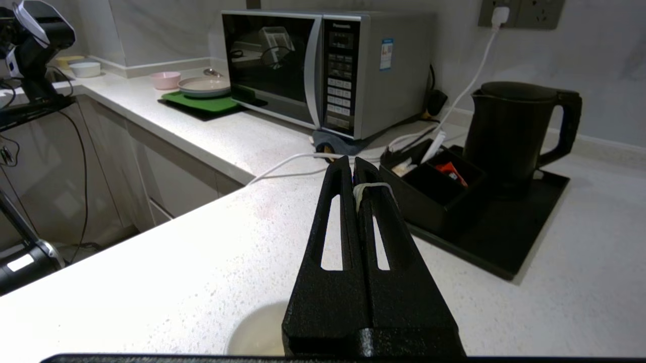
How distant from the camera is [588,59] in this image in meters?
0.701

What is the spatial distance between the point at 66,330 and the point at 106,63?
1.489 metres

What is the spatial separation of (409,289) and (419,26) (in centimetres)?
84.7

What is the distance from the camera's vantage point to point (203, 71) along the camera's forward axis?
4.718ft

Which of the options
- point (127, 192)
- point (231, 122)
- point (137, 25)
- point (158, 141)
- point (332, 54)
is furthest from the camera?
point (127, 192)

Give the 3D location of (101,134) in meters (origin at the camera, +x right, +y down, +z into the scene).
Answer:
(-0.978, -0.233, 1.425)

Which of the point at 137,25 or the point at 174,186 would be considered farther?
the point at 137,25

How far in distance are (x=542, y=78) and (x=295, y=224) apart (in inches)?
26.80

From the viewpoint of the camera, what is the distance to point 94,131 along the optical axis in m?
1.397

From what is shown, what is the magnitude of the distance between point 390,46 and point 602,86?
46.0 centimetres

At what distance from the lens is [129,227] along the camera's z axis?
5.564 ft

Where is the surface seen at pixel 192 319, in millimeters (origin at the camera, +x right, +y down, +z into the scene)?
(-152, 151, 376)

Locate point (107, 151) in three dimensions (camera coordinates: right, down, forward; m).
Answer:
(-0.983, -0.163, 1.471)

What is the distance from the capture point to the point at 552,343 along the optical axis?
13.96 inches

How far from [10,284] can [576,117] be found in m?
1.411

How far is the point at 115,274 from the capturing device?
431mm

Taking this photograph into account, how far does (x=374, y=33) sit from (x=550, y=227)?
478 mm

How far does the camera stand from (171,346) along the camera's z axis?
0.347 metres

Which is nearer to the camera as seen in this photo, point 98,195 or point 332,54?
point 332,54

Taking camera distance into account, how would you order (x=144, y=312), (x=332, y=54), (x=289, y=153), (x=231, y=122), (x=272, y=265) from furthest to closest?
(x=231, y=122) > (x=289, y=153) > (x=332, y=54) > (x=272, y=265) > (x=144, y=312)

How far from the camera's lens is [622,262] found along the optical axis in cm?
45.7

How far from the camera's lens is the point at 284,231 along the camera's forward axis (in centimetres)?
51.4

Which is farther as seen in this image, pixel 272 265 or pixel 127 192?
pixel 127 192
